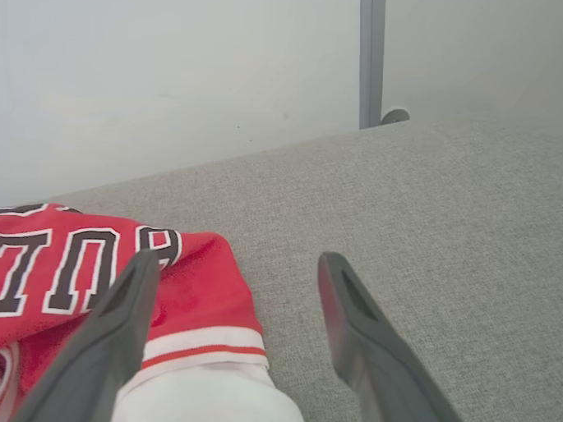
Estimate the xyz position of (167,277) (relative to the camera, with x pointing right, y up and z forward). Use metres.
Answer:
(-0.058, -0.034, 0.205)

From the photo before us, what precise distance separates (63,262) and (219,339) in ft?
0.260

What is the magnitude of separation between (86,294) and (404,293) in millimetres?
164

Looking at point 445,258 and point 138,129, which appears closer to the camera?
point 445,258

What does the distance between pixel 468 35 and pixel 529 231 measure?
429 mm

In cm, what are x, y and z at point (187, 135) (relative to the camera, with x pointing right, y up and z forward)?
(-11.8, 9.6, 50.7)

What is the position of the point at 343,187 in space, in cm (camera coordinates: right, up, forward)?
(4.6, 1.8, 31.5)

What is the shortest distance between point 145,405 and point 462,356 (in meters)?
0.146

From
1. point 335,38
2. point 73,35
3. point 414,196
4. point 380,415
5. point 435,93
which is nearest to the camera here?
point 380,415

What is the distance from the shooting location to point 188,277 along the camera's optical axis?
0.207m

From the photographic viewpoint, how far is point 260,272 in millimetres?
253

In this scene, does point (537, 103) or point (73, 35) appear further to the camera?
point (537, 103)

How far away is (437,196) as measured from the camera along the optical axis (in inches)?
11.74

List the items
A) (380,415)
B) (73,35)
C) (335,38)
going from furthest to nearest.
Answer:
(335,38) > (73,35) > (380,415)

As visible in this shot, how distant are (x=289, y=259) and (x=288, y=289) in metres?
0.023

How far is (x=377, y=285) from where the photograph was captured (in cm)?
23.9

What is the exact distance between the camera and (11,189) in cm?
48.8

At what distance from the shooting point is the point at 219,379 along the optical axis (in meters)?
0.159

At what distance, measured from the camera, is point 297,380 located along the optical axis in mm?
200

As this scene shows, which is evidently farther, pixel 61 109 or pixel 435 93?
pixel 435 93

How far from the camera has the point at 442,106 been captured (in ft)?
2.119

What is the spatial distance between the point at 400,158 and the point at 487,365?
0.179 metres

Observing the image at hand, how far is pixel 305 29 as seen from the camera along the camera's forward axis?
1.533ft
